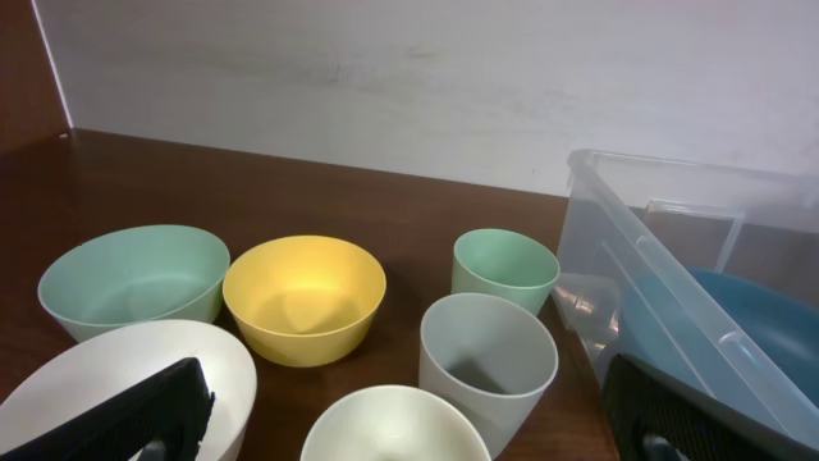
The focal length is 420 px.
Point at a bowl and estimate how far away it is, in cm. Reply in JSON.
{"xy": [305, 282], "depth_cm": 36.9}
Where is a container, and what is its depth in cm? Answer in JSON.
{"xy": [669, 218], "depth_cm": 39.3}
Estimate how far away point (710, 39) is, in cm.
50.0
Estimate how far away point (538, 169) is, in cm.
60.4
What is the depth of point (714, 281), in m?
0.355
